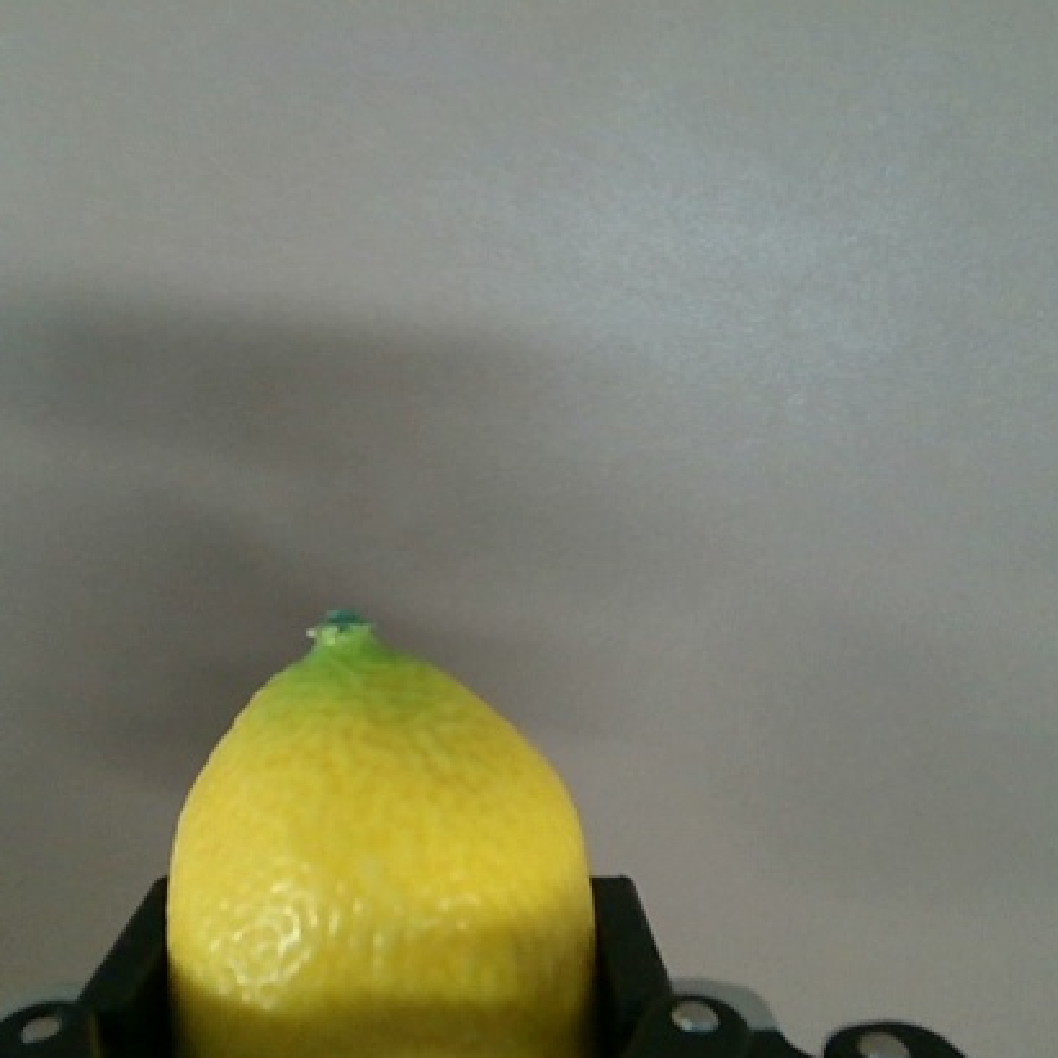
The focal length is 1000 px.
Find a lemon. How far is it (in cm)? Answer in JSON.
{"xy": [384, 894], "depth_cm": 11.2}
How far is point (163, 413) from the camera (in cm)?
28.5
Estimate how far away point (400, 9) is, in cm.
25.8
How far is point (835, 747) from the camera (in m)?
0.299
